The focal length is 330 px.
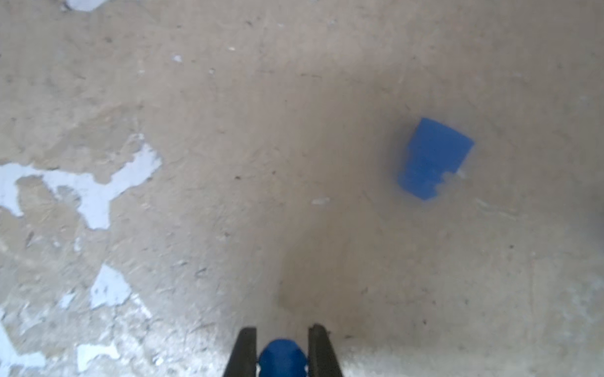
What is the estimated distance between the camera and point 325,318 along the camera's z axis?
11.7 centimetres

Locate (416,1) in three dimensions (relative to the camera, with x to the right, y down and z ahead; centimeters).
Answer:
(3.6, -5.6, 10.5)

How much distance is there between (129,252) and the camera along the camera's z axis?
0.368 ft

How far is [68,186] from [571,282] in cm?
17.0

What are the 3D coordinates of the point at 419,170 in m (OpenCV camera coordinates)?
(0.034, -0.005, 0.100)

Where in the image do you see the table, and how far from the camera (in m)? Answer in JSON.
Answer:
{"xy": [267, 70], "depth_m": 0.106}

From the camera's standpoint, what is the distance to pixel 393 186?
0.367 feet

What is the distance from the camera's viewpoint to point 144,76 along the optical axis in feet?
0.344

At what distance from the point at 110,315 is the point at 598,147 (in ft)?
0.554

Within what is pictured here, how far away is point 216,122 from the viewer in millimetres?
108

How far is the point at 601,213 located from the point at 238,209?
117 millimetres

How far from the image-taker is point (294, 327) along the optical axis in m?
0.117

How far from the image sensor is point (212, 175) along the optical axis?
110 millimetres

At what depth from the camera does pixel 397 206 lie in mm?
113

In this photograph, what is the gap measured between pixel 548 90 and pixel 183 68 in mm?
117
